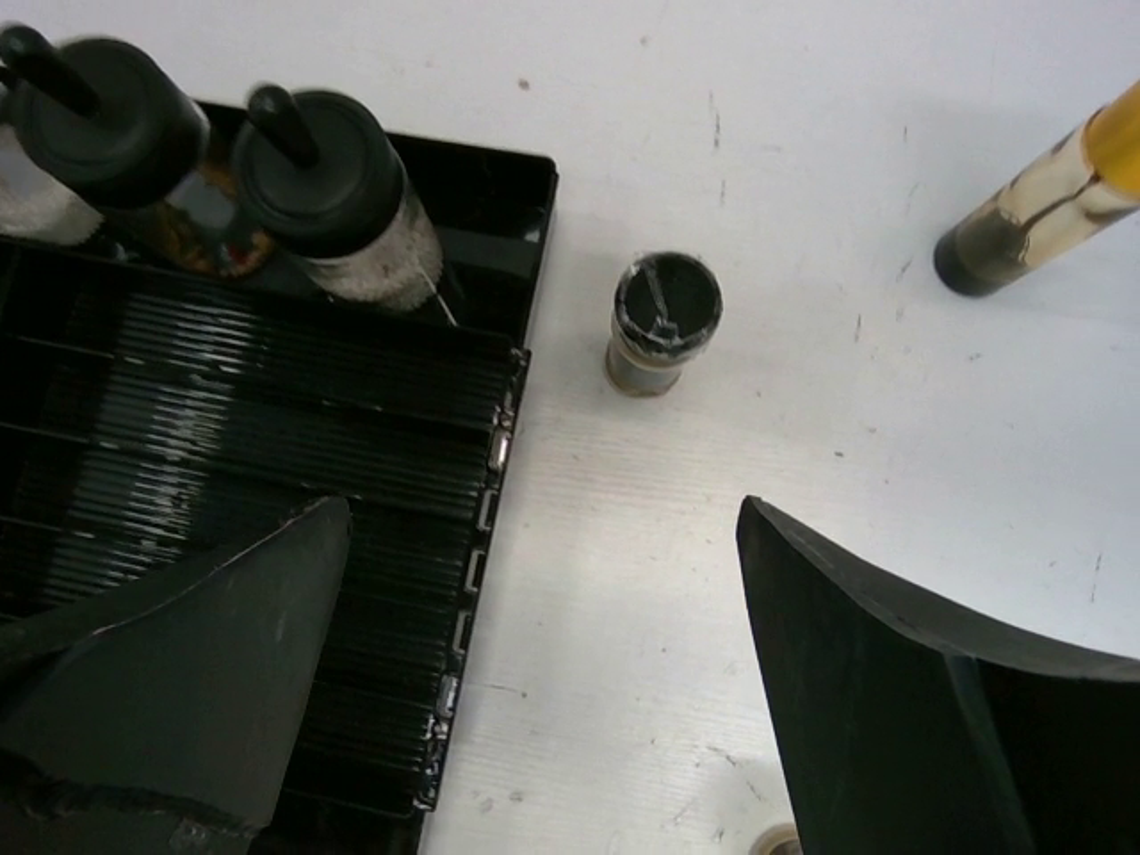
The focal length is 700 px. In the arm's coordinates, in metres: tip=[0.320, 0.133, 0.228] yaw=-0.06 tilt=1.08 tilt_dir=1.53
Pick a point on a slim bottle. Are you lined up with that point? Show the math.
Slim bottle: pixel (1078, 187)
Going straight down, the gripper lands at: (566, 549)
Gap right in the image ~ 0.207 m
Gap up in the image ~ 0.143 m
Image right, in the arm's axes = (cos(yaw), sin(yaw)) = (cos(-0.06), sin(-0.06)) = (0.998, -0.060)
Image up, in the arm's axes = (-sin(yaw), cos(yaw)) = (0.060, 0.998)
Move = gap right * image right + gap up * image up = 0.207 * (0.998, -0.060) + 0.143 * (0.060, 0.998) = (0.215, 0.130) m
Goal = tip + move = (0.320, 0.133) + (0.215, 0.130) = (0.535, 0.263) m
Length of the move = sqrt(0.215**2 + 0.130**2) = 0.251 m
Lined up (within 0.02 m)? 0.251 >= 0.02, so no
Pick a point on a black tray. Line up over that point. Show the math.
Black tray: pixel (180, 408)
Going straight down, the gripper lands at: (566, 549)
Gap right in the image ~ -0.200 m
Gap up in the image ~ 0.069 m
Image right, in the arm's axes = (cos(yaw), sin(yaw)) = (cos(-0.06), sin(-0.06)) = (0.998, -0.060)
Image up, in the arm's axes = (-sin(yaw), cos(yaw)) = (0.060, 0.998)
Move = gap right * image right + gap up * image up = -0.200 * (0.998, -0.060) + 0.069 * (0.060, 0.998) = (-0.195, 0.081) m
Goal = tip + move = (0.320, 0.133) + (-0.195, 0.081) = (0.125, 0.214) m
Length of the move = sqrt((-0.195)**2 + 0.081**2) = 0.211 m
Lined up before the move (within 0.02 m)? 0.211 >= 0.02, so no
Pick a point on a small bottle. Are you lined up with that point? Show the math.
Small bottle: pixel (104, 123)
Going straight down, the gripper lands at: (566, 549)
Gap right in the image ~ -0.178 m
Gap up in the image ~ 0.156 m
Image right, in the arm's axes = (cos(yaw), sin(yaw)) = (cos(-0.06), sin(-0.06)) = (0.998, -0.060)
Image up, in the arm's axes = (-sin(yaw), cos(yaw)) = (0.060, 0.998)
Move = gap right * image right + gap up * image up = -0.178 * (0.998, -0.060) + 0.156 * (0.060, 0.998) = (-0.168, 0.166) m
Goal = tip + move = (0.320, 0.133) + (-0.168, 0.166) = (0.152, 0.299) m
Length of the move = sqrt((-0.168)**2 + 0.166**2) = 0.236 m
Lined up (within 0.02 m)? 0.236 >= 0.02, so no
